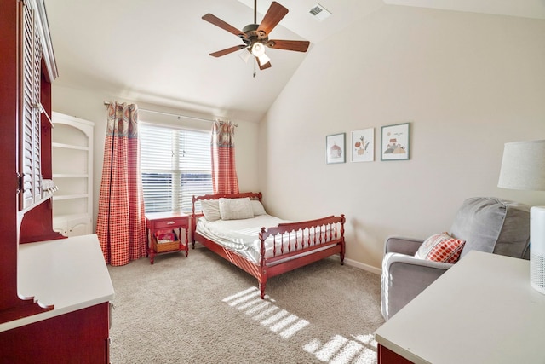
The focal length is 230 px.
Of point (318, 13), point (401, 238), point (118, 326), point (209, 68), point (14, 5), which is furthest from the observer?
point (209, 68)

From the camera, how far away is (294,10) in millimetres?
2764

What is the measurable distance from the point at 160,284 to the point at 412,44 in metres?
3.90

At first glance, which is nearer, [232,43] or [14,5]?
[14,5]

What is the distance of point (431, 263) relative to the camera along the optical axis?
5.53ft

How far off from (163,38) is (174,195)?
229cm

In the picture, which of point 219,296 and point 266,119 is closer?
point 219,296

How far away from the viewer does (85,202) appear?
10.1 feet

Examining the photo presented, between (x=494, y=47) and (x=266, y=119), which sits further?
(x=266, y=119)

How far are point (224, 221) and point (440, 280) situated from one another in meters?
3.15

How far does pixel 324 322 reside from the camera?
2.00 m

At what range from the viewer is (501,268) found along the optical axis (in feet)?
3.66

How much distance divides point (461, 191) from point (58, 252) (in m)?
3.29

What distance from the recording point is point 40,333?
2.61 ft

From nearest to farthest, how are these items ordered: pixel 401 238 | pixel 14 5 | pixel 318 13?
1. pixel 14 5
2. pixel 401 238
3. pixel 318 13

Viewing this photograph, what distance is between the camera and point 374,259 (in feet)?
9.82

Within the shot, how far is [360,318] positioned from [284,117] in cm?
319

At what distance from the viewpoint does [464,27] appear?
226 cm

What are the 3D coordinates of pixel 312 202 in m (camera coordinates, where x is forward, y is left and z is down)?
(3.71, -0.62, 0.32)

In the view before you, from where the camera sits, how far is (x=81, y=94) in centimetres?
308

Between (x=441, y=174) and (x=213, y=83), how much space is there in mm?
3227

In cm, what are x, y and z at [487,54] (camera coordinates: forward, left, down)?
(216, -197, -116)

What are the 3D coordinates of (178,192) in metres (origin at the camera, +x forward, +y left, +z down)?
(3.99, 1.60, 0.17)
